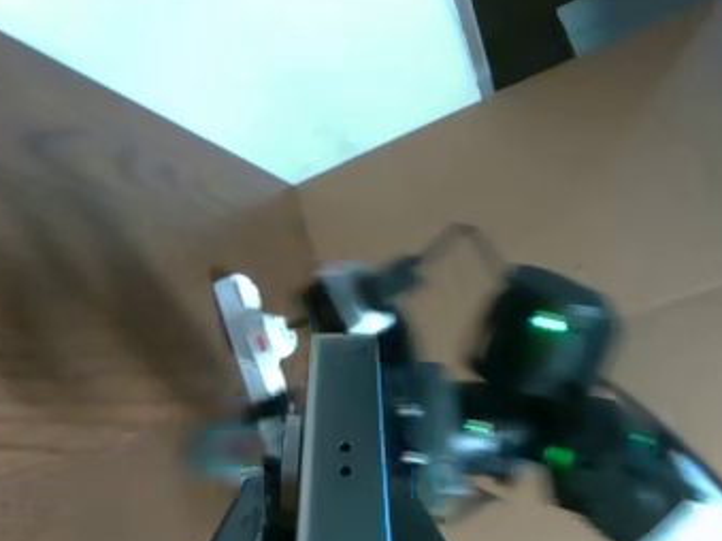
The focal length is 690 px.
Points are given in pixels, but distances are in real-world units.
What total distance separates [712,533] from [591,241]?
698mm

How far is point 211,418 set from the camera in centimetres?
66.6

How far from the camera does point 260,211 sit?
1.034 m

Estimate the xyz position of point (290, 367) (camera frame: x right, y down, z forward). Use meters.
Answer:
(-0.093, 0.126, 0.904)

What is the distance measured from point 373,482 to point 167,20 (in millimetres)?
650

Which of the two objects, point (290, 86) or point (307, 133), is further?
point (307, 133)

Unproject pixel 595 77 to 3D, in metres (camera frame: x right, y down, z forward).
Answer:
(0.359, -0.296, 1.068)

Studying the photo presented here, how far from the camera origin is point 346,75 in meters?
0.899

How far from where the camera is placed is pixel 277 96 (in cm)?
89.1

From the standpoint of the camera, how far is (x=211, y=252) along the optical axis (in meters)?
0.812

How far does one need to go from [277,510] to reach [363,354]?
22 mm

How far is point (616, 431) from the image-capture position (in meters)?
0.401

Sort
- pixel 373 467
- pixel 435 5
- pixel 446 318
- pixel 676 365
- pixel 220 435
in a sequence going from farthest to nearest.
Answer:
pixel 446 318 → pixel 676 365 → pixel 435 5 → pixel 220 435 → pixel 373 467

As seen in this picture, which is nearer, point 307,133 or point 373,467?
point 373,467

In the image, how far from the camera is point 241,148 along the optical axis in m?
1.003

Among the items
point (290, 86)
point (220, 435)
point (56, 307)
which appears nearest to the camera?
point (220, 435)

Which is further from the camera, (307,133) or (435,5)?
(307,133)

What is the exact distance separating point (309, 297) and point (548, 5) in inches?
31.53

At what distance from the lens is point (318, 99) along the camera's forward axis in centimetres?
93.9

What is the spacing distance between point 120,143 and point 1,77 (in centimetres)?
16.0

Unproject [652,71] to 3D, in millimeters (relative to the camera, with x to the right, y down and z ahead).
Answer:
(436, -298, 1040)

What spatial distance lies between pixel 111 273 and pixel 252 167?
1.665ft

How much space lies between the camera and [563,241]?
3.497 ft
